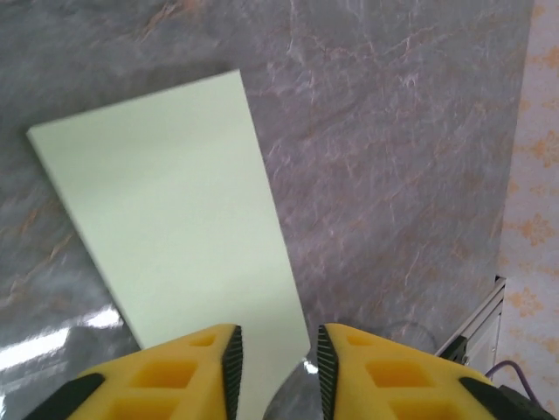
What is the direct line distance between point [153, 58] and point [430, 393]? [inches] Number only. -> 6
What is the direct line distance between point [392, 318] and point [521, 239]? [inches] Number only. -> 17
What is the direct line distance between point [305, 15] and point [169, 74]? [inches] Number only. -> 4
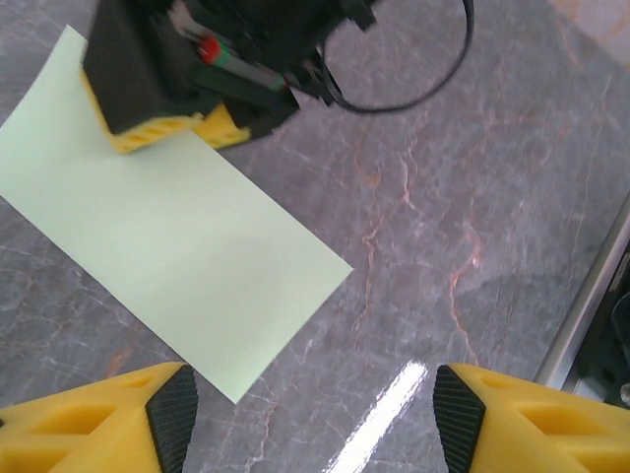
What is the direct line distance between point [329, 158] and point [160, 286]? [inches] Number only. -> 5
What is the direct line distance between point [198, 79] and point [518, 361]? [inches] Number only. -> 10
What is the direct line distance between point [337, 448] and point [309, 174]? [inches] Number only. -> 7
